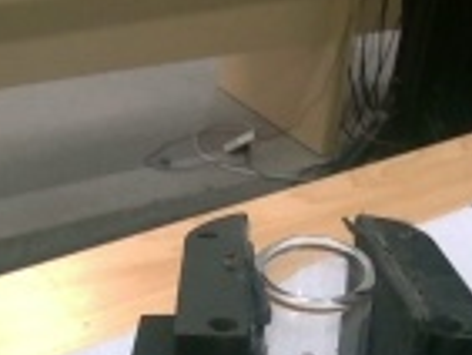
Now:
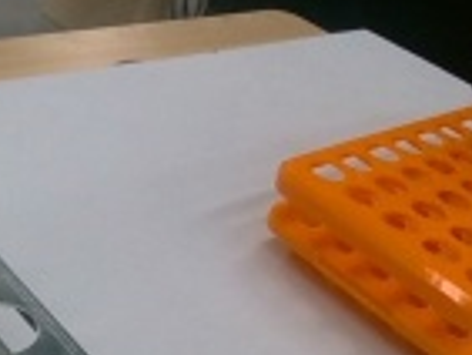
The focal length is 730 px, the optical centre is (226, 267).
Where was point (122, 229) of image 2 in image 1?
out of view
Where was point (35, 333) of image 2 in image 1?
out of view
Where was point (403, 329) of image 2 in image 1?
out of view
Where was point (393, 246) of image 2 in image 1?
out of view
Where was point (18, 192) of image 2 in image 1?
out of view
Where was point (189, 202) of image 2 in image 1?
out of view
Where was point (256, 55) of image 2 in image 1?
out of view
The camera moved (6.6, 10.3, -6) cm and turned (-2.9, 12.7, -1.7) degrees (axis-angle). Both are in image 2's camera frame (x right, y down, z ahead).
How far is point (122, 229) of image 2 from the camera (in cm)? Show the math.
Same point in image 1: out of view, so can't triangulate
Depth by eye ≈ 35.4 cm
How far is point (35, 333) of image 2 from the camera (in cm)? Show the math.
Same point in image 1: out of view, so can't triangulate
Depth by eye ≈ 18.5 cm
